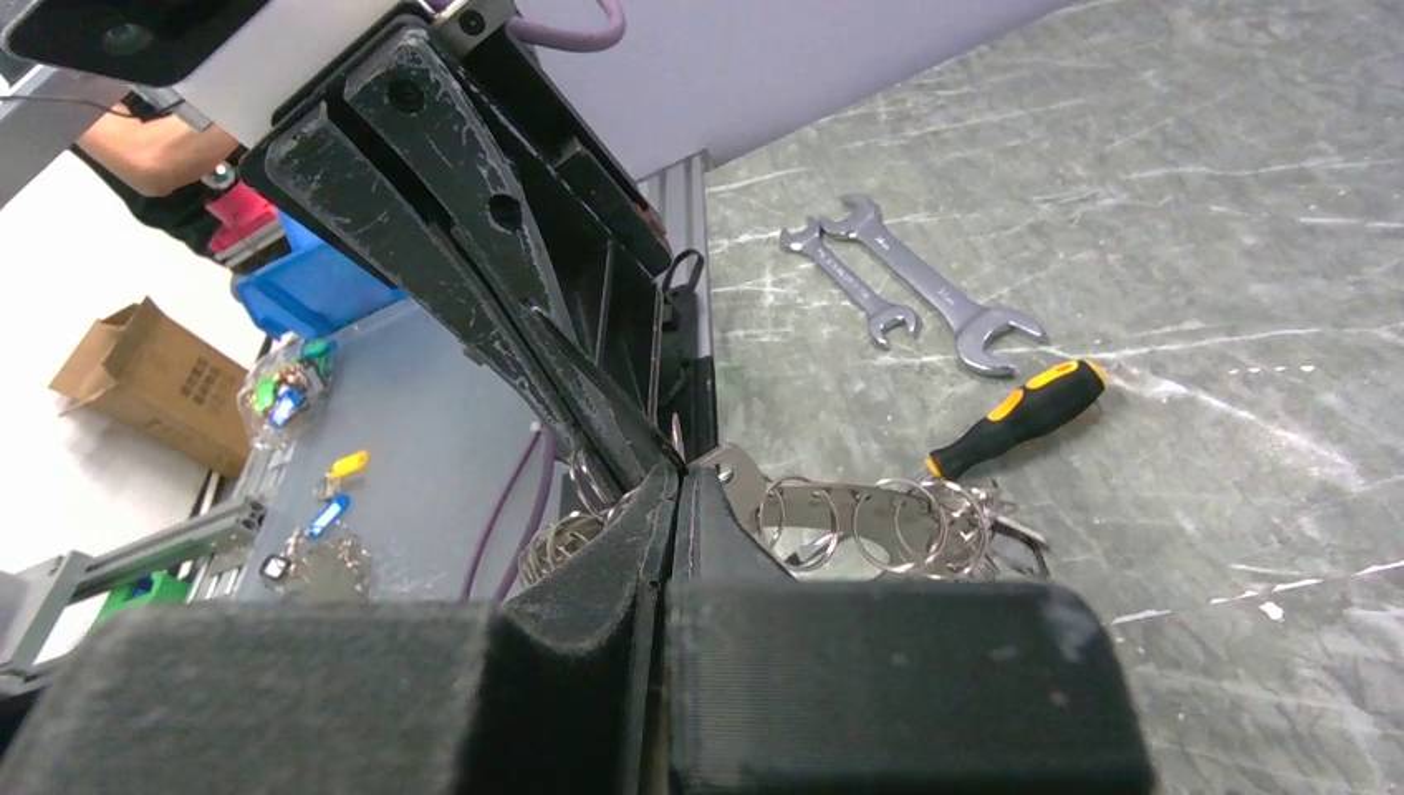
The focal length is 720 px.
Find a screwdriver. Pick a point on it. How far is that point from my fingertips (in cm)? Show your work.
Where the fingertips would meet: at (687, 484), depth ≈ 14.9 cm
Screwdriver: at (1060, 393), depth ≈ 37.5 cm
Forward = object depth - fingertip depth = 37.5 - 14.9 = 22.6 cm
Right of the fingertips ≈ 18.7 cm
Down from the fingertips ≈ -1.9 cm
Straight-line distance = √(forward² + right² + down²) = √(22.6² + 18.7² + (-1.9)²) = 29.4 cm
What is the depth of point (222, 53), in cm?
15.9
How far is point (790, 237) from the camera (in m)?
0.588
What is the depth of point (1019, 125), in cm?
54.5
